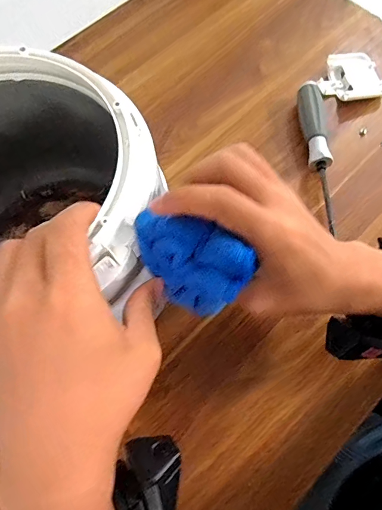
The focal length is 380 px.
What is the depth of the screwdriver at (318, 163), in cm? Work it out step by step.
Opposite edges: (306, 82), (330, 233)
True size parallel to the image plane ≈ 17.7 cm
Apparent size = √((330 - 306)² + (233 - 82)²) = 153 px
Depth = focal length × true size / apparent size = 380 × 17.7 / 153 = 44.0 cm
